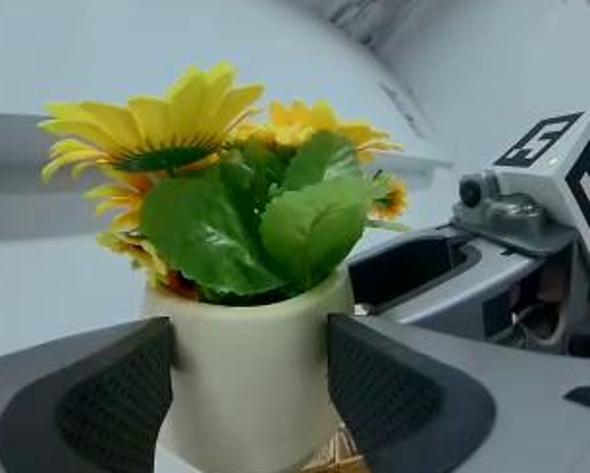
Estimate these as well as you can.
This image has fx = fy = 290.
Where along the depth axis is the pale pot @ (247, 381), counting from the camera in cm? -> Looking through the camera, the pale pot @ (247, 381) is about 9.8 cm away.
i need the depth for the surface at (459, 6)
(Unit: cm) -> The surface at (459, 6) sits 212.5 cm from the camera.
How far is the surface at (132, 95) from where the picture was taken in cm? -> In this image, the depth of the surface at (132, 95) is roughly 45.7 cm.
Looking from the camera, how much further away is the surface at (459, 43) than the surface at (22, 80) in cm? -> Behind the surface at (22, 80), at a greater camera distance, sits the surface at (459, 43), by 193.3 cm.
